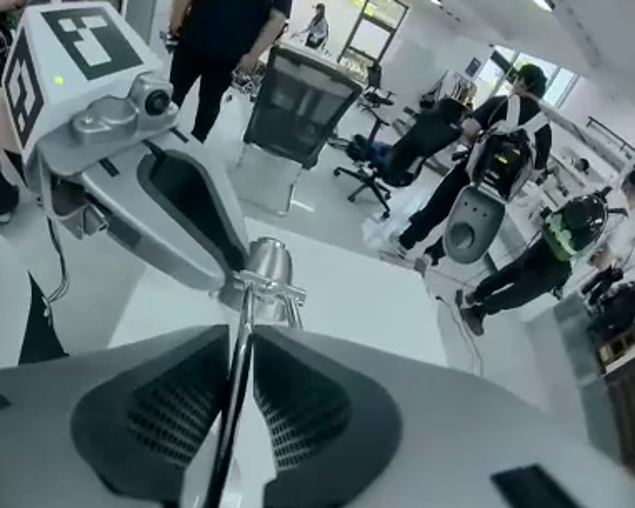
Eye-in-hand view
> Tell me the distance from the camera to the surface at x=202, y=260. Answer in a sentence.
The surface at x=202, y=260 is at a depth of 12.6cm.
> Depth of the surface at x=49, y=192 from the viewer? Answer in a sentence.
From the lens, the surface at x=49, y=192 is about 8.3cm away.
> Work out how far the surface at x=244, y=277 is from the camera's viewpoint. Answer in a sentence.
From the look of it, the surface at x=244, y=277 is 15.2cm from the camera.
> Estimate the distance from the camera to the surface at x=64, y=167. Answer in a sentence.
The depth of the surface at x=64, y=167 is 7.7cm.
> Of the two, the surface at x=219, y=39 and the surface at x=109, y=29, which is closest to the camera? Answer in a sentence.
For the surface at x=219, y=39 versus the surface at x=109, y=29, closer to the camera is the surface at x=109, y=29.
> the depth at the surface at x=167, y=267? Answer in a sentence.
The range from the camera to the surface at x=167, y=267 is 12.3cm.
